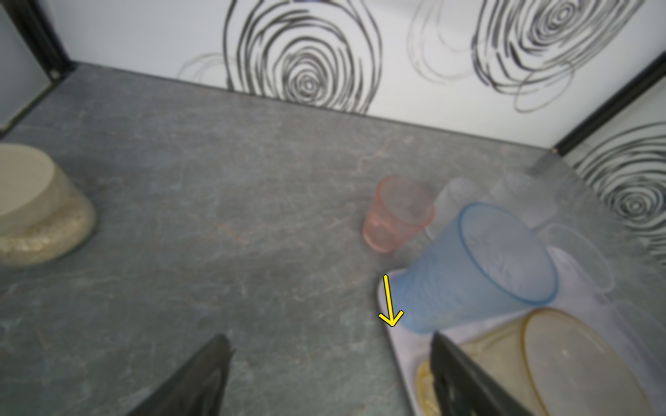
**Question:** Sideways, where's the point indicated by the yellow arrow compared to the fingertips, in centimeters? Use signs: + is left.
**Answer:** -7.4

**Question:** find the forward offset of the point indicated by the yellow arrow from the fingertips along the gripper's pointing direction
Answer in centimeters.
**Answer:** 12.3

